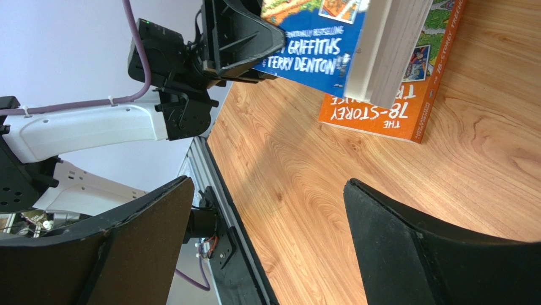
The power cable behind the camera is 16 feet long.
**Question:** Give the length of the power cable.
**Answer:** 16 feet

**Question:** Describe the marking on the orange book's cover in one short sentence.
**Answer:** It has white capital lettering that appears upside down.

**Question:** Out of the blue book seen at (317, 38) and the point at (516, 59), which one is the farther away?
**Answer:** The point at (516, 59)

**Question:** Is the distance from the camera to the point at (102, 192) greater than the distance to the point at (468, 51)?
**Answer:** Yes

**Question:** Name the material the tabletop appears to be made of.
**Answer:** wood

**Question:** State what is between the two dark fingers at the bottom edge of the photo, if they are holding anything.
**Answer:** nothing, they are empty

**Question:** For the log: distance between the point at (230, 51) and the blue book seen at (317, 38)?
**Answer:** 10 centimeters

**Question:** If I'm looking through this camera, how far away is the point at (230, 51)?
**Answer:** 27 centimeters

